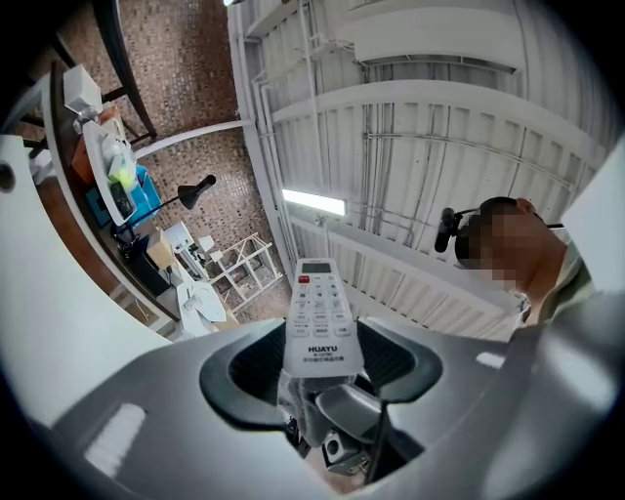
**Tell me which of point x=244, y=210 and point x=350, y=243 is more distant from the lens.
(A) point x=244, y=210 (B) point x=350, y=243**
(A)

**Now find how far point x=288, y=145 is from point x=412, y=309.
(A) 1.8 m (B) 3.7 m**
(B)

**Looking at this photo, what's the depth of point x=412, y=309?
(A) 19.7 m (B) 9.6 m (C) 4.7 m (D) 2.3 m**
(D)

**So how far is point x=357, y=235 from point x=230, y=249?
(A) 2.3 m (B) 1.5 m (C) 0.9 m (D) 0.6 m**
(A)

